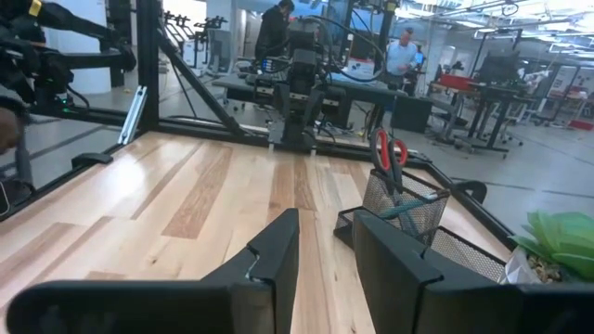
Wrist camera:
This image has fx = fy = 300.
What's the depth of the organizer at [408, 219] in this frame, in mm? About 405 mm.
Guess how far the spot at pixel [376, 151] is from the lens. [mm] I'd estimate 439 mm.
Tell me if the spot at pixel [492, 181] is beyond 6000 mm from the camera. No.
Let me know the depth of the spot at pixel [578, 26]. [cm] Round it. 363 cm from the camera.
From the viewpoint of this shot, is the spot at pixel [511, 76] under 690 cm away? Yes.
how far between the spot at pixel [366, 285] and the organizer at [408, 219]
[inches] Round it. I'd say 13 in.
